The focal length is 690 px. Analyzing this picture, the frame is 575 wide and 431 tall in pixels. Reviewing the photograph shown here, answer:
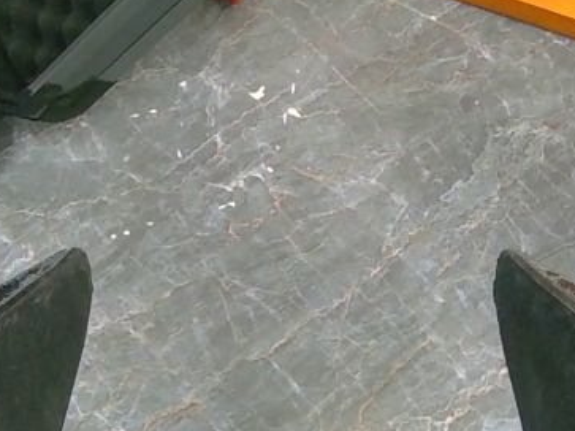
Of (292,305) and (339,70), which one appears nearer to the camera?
(292,305)

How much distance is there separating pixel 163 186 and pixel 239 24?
0.124m

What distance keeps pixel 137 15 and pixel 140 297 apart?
14.8 cm

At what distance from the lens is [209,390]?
1.170 ft

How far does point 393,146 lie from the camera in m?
0.423

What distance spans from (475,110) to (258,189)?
15.5 cm

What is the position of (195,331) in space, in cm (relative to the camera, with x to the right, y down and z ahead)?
(-4.8, 6.1, 36.6)

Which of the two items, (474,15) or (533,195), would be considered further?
(474,15)

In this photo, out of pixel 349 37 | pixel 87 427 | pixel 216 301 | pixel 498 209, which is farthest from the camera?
pixel 349 37

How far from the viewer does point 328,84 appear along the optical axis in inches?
17.03

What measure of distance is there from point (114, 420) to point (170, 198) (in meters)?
0.122

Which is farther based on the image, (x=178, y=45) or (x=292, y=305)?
(x=178, y=45)

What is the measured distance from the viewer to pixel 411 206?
0.409 m

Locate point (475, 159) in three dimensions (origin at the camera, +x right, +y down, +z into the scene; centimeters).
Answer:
(11.9, -3.6, 42.7)

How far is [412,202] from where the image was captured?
41.0cm

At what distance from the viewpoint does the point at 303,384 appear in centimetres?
36.4

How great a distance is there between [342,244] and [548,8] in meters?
0.223

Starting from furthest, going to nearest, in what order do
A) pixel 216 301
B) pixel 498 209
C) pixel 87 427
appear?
1. pixel 498 209
2. pixel 216 301
3. pixel 87 427

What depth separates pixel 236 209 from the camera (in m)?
0.394

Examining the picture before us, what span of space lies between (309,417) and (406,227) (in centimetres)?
12.3

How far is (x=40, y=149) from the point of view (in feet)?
1.285

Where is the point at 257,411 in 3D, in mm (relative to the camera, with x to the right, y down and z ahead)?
(-15, 100, 356)

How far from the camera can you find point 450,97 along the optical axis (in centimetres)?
44.2
